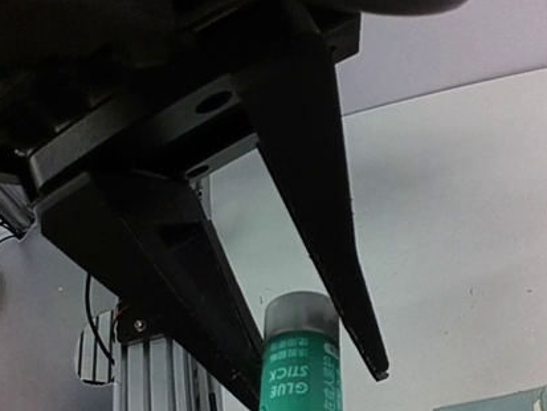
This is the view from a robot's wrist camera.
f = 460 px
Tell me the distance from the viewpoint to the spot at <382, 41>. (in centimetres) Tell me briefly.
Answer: The spot at <382, 41> lies at roughly 56.7 centimetres from the camera.
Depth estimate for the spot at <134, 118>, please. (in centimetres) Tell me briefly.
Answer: The camera sees the spot at <134, 118> at a depth of 9.2 centimetres.
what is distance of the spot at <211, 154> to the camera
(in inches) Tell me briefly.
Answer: The distance between the lens and the spot at <211, 154> is 5.5 inches.
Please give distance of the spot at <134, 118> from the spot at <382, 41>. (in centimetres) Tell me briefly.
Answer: The 3D distance between the spot at <134, 118> and the spot at <382, 41> comes to 54.3 centimetres.
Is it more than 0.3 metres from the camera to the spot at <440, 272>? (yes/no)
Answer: Yes.
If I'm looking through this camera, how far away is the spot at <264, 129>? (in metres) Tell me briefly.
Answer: The estimated depth of the spot at <264, 129> from the camera is 0.091 metres.
